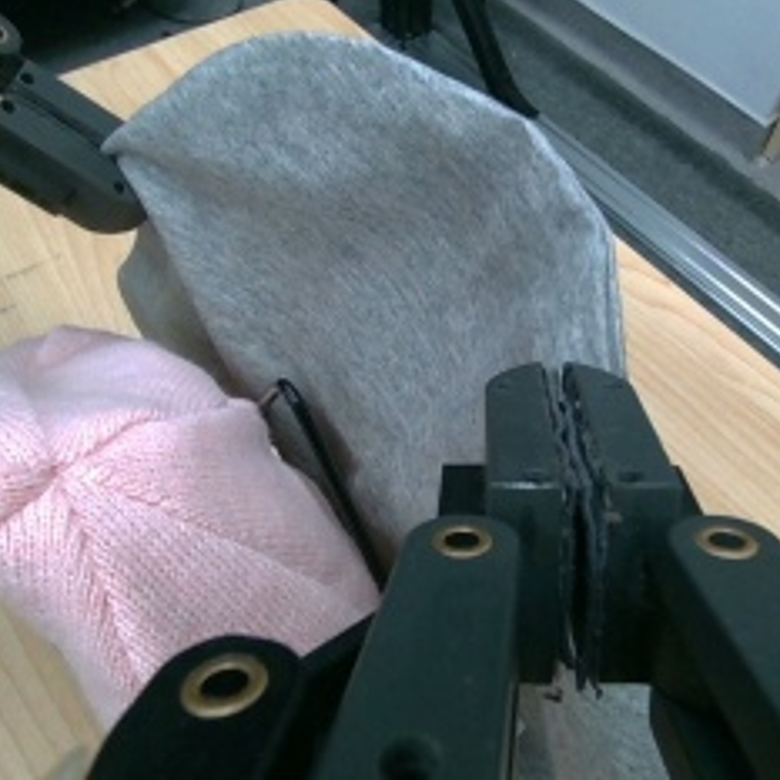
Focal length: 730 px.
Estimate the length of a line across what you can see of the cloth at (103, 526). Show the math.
True size ≈ 6.2 cm
Opposite edges: (1, 594), (263, 420)
Size in the image = √((263 - 1)² + (594 - 420)²) = 315 px
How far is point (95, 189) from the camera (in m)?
0.171
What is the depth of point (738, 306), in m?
1.194
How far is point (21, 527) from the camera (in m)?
0.118
